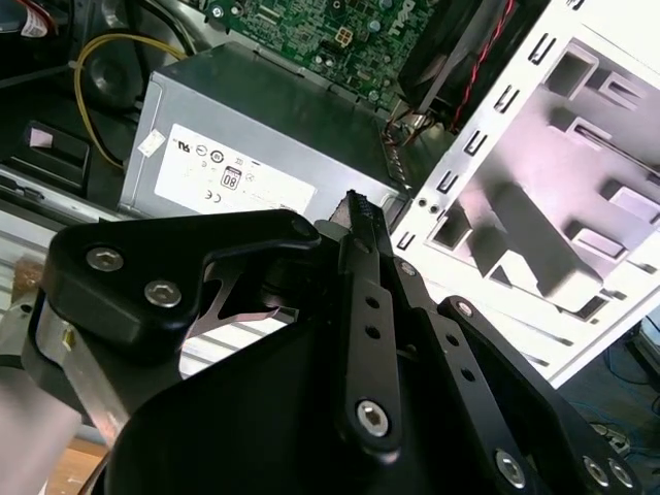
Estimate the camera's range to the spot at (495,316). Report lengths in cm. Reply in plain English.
Roughly 45.9 centimeters.
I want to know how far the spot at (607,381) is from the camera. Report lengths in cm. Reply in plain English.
The depth is 164.7 centimeters.
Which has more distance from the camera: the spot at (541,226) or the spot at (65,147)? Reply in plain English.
I'd go with the spot at (541,226).
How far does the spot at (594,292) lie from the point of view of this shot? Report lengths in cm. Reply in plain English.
The depth is 25.8 centimeters.
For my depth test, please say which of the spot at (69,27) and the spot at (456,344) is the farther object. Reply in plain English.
I think the spot at (69,27).
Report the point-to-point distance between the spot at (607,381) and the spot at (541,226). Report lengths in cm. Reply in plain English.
Just about 175.1 centimeters.
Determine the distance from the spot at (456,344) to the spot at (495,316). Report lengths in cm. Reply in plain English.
Approximately 39.8 centimeters.
